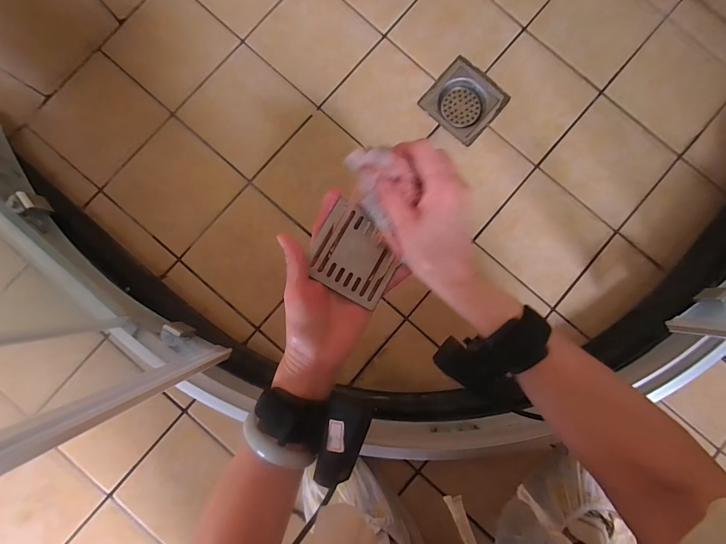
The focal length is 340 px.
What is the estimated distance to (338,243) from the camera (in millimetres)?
310

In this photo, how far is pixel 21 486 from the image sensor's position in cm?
45.1

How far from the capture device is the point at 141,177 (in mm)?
480

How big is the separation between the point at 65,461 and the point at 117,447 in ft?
0.213

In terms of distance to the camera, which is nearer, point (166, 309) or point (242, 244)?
point (166, 309)

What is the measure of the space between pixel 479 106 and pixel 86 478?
30.22 inches

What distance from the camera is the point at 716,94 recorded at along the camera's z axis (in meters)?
0.491

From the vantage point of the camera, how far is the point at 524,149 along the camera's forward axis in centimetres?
49.7

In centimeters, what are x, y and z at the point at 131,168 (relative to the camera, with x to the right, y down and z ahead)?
(-33.0, -14.8, 47.9)

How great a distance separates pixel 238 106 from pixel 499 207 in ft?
1.336

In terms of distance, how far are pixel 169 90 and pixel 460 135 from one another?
0.428 meters

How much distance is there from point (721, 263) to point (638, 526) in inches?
14.85

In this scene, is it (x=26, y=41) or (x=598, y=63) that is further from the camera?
(x=598, y=63)

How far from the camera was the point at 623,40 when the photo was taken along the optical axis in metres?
0.501

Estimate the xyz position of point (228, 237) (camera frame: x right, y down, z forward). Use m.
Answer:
(-0.193, -0.050, 0.484)

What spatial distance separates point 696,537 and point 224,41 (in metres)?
0.696

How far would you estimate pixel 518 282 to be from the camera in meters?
0.482

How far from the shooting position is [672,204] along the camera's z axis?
1.581ft

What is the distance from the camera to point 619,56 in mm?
500

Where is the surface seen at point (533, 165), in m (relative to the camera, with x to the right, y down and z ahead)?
(0.252, -0.157, 0.496)

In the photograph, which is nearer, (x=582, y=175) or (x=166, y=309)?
(x=166, y=309)
